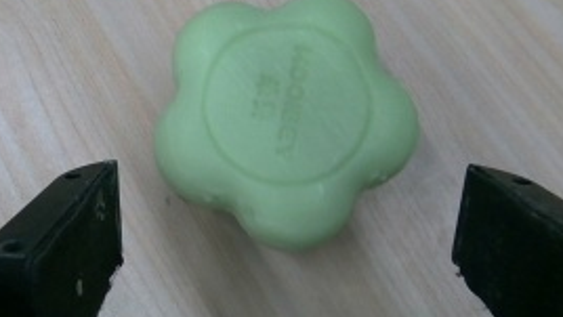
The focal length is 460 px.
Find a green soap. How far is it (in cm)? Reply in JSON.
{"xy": [288, 127], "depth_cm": 10.2}
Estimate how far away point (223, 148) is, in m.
0.101
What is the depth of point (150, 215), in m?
0.135
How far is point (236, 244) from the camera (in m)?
0.134
